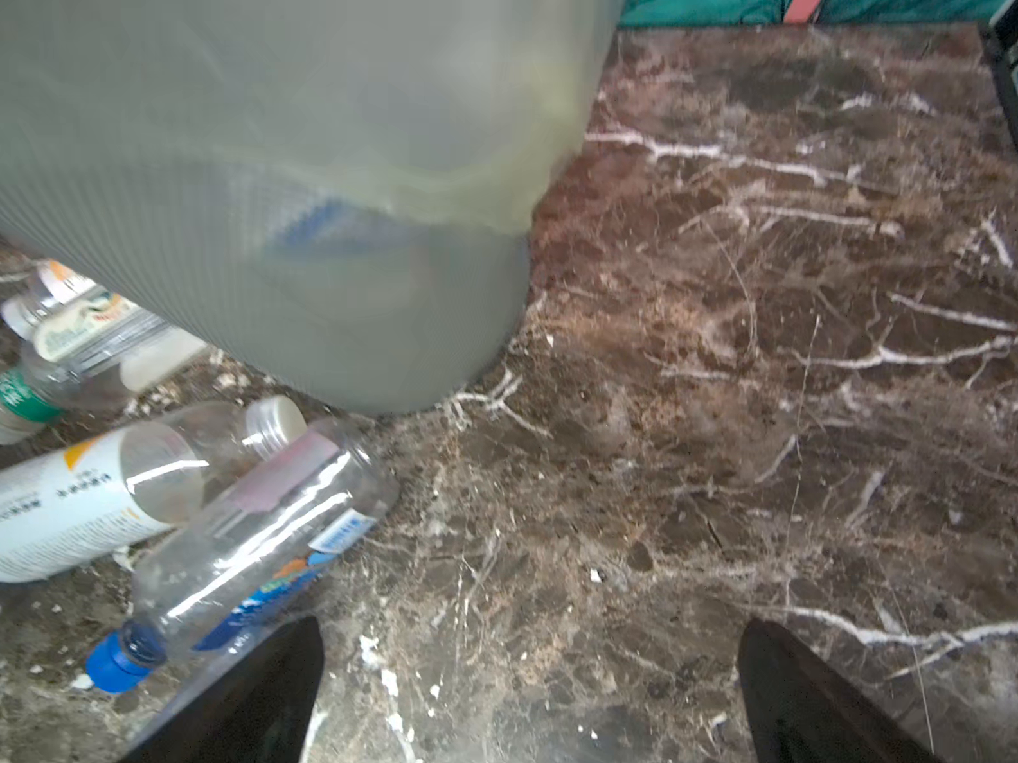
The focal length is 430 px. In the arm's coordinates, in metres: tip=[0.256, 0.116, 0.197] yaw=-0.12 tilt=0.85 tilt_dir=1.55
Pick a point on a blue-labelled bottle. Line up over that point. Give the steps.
Blue-labelled bottle: at (256, 547)
Spot straight below the gripper: (555, 606)
Offset right in the picture ≈ -0.159 m
Offset up in the picture ≈ 0.030 m
Picture right, in the arm's axes = (cos(yaw), sin(yaw)) = (cos(-0.12), sin(-0.12)) = (0.993, -0.120)
Picture up, in the arm's axes = (-sin(yaw), cos(yaw)) = (0.120, 0.993)
Move = offset right × picture right + offset up × picture up = -0.159 × (0.993, -0.120) + 0.030 × (0.120, 0.993) = (-0.154, 0.049) m
New position = tip + move = (0.256, 0.116) + (-0.154, 0.049) = (0.102, 0.165) m
Length of the move = √((-0.154)² + 0.049²) = 0.162 m
Lined up already (within 0.02 m)? 0.162 ≥ 0.02, so no
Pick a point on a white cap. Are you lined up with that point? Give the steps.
White cap: at (272, 415)
Spot straight below the gripper: (555, 606)
Offset right in the picture ≈ -0.174 m
Offset up in the picture ≈ 0.105 m
Picture right, in the arm's axes = (cos(yaw), sin(yaw)) = (cos(-0.12), sin(-0.12)) = (0.993, -0.120)
Picture up, in the arm's axes = (-sin(yaw), cos(yaw)) = (0.120, 0.993)
Move = offset right × picture right + offset up × picture up = -0.174 × (0.993, -0.120) + 0.105 × (0.120, 0.993) = (-0.160, 0.125) m
New position = tip + move = (0.256, 0.116) + (-0.160, 0.125) = (0.096, 0.241) m
Length of the move = √((-0.160)² + 0.125²) = 0.203 m
Lined up (within 0.02 m)? 0.203 ≥ 0.02, so no
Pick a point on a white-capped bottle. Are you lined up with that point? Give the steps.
White-capped bottle: at (45, 515)
Spot straight below the gripper: (555, 606)
Offset right in the picture ≈ -0.284 m
Offset up in the picture ≈ 0.047 m
Picture right, in the arm's axes = (cos(yaw), sin(yaw)) = (cos(-0.12), sin(-0.12)) = (0.993, -0.120)
Picture up, in the arm's axes = (-sin(yaw), cos(yaw)) = (0.120, 0.993)
Move = offset right × picture right + offset up × picture up = -0.284 × (0.993, -0.120) + 0.047 × (0.120, 0.993) = (-0.276, 0.081) m
New position = tip + move = (0.256, 0.116) + (-0.276, 0.081) = (-0.020, 0.197) m
Length of the move = √((-0.276)² + 0.081²) = 0.288 m
Lined up (within 0.02 m)? 0.288 ≥ 0.02, so no
